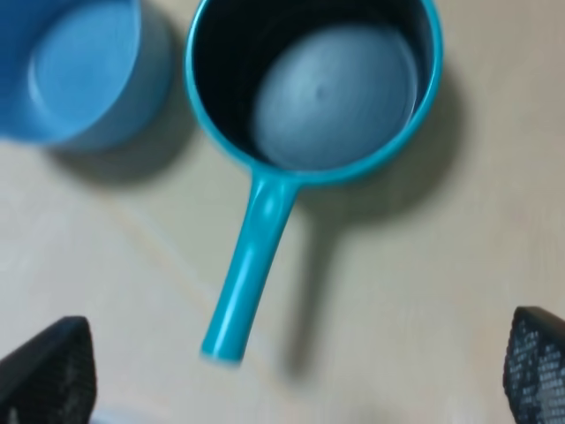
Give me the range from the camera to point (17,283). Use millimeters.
approximately 316 millimeters
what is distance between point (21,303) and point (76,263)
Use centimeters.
approximately 4.2 centimeters
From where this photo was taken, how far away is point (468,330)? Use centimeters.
approximately 26.8 centimeters
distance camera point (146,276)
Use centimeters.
approximately 30.1 centimeters
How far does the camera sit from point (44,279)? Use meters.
approximately 0.312 meters
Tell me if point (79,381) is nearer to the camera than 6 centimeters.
no
